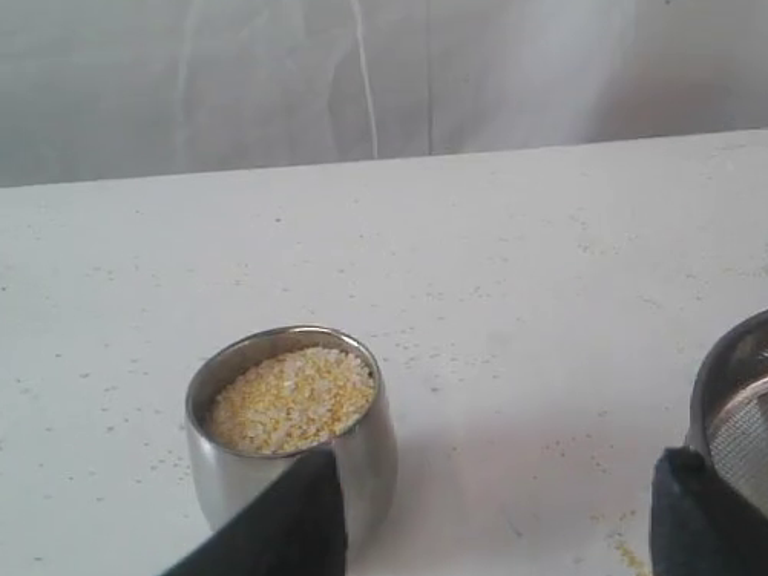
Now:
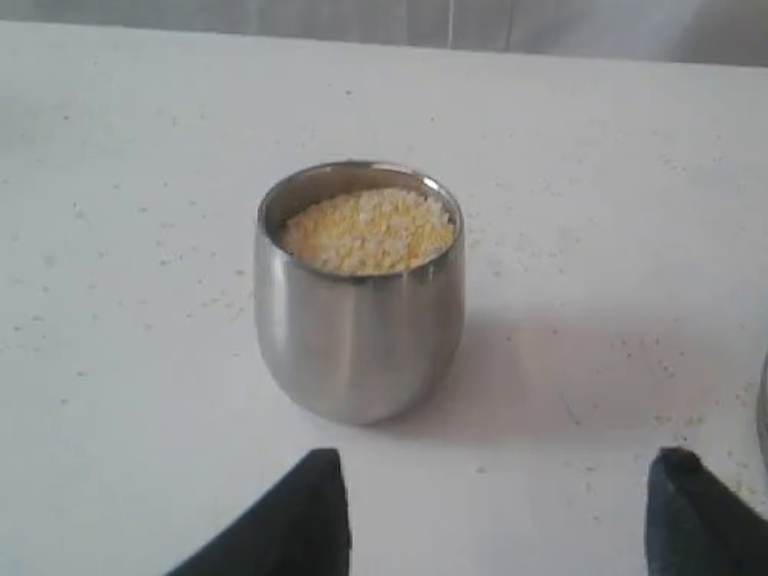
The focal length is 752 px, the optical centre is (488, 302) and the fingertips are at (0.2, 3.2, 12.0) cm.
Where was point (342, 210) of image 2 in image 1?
[268, 379]
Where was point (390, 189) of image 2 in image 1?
[312, 348]
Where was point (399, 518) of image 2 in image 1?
out of view
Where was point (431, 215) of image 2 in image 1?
[351, 372]
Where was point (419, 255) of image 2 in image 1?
[342, 417]
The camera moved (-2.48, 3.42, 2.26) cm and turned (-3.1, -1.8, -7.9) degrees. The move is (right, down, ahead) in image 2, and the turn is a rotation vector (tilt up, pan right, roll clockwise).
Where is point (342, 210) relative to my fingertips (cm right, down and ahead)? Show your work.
Same point in image 1: (268, 379)
Lens distortion: small
Corrected for the turn = (268, 379) rotated by (3.1, 1.8, 7.9) degrees = (288, 309)
Shift in y = 309 - 210 = 99 px
Pixels from centre = 309 - 302 = 7 px
Depth = (focal length × move down - pixels from centre × move ahead) / shift = (752 × 3.42 - 7 × 2.26) / 99 = (2571.84 - 15.82) / 99 = 2556.02 / 99 = 25.8 cm
Right of the camera = (x - centre x) × depth / focal length = (342 - 488) × 25.8 / 752 = -5.0 cm
Down from the camera = (y - centre y) × depth / focal length = (210 - 302) × 25.8 / 752 = -3.2 cm
Offset = (right, down, depth) - fingertips = (-5.0, -3.2, 25.8) - (0.2, 3.2, 12.0) = (-5.2, -6.4, 13.8) cm
Would the fingertips close on that exact spot? no
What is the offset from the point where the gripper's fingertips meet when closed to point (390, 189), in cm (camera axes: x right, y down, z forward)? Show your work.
Same point in image 1: (312, 348)
Lens distortion: small
Corrected for the turn = (312, 348) rotated by (3.1, 1.8, 7.9) degrees = (335, 284)
Shift in y = 284 - 189 = 95 px
Pixels from centre = 284 - 302 = -18 px
Depth = (focal length × move down - pixels from centre × move ahead) / shift = (752 × 3.42 - (-18) × 2.26) / 95 = (2571.84 - (-40.68)) / 95 = 2612.52 / 95 = 27.5 cm
Right of the camera = (x - centre x) × depth / focal length = (390 - 488) × 27.5 / 752 = -3.6 cm
Down from the camera = (y - centre y) × depth / focal length = (189 - 302) × 27.5 / 752 = -4.1 cm
Offset = (right, down, depth) - fingertips = (-3.6, -4.1, 27.5) - (0.2, 3.2, 12.0) = (-3.8, -7.3, 15.5) cm
Would the fingertips close on that exact spot? no
